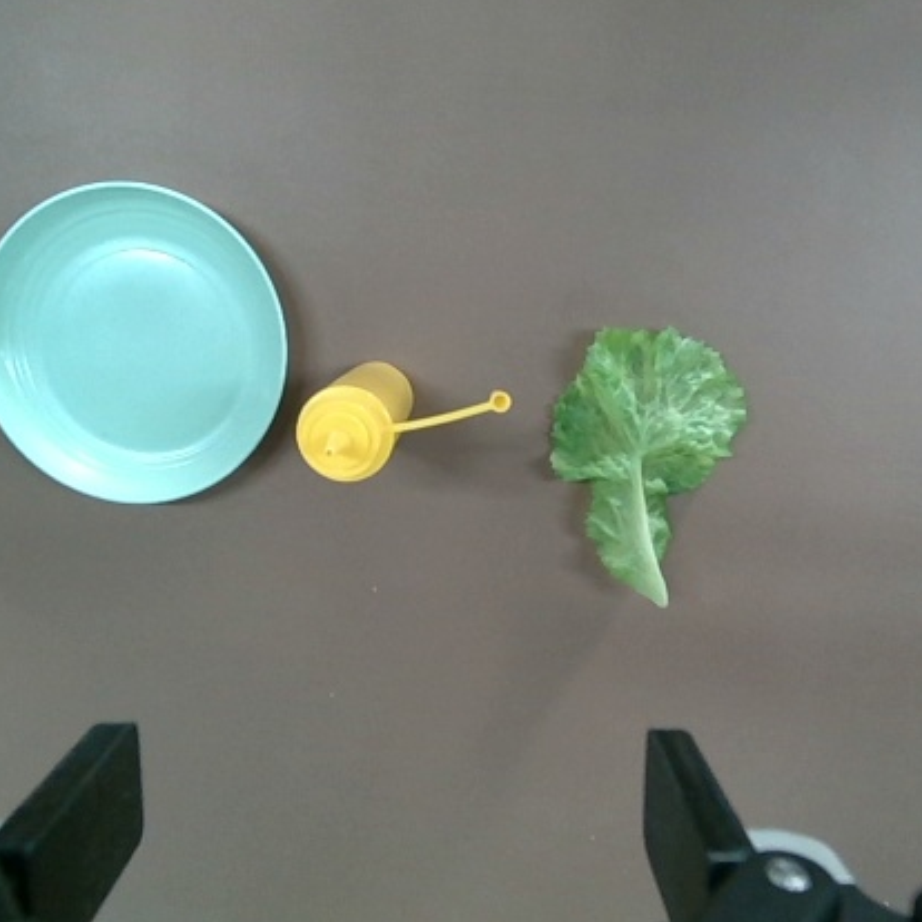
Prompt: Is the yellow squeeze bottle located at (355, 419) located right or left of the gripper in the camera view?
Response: Left

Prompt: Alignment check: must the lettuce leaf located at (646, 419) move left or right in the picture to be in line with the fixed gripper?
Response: Left

